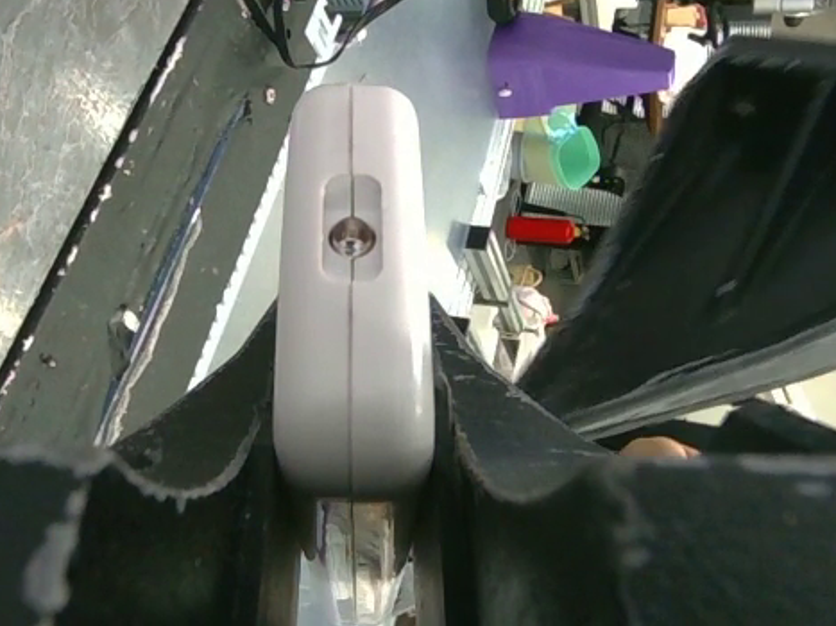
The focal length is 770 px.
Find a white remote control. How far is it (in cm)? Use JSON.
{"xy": [353, 279], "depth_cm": 8.1}
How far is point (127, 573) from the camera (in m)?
0.04
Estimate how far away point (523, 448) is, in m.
0.08
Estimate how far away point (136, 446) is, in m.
0.08
